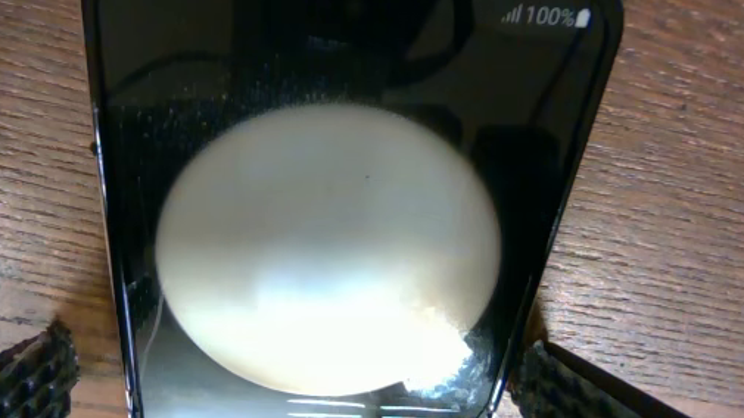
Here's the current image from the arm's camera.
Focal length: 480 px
From what the wrist cam shows, up or down to be dead-on the phone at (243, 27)?
Answer:
Nudge it up.
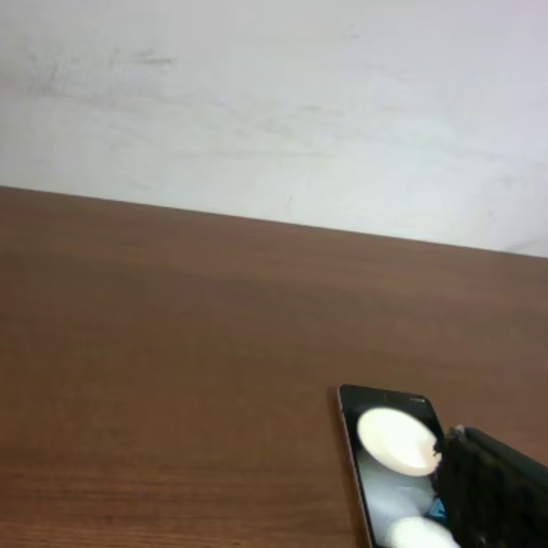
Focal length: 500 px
From what the wrist cam shows, up or down to be dead-on the phone?
Answer:
Nudge it down.
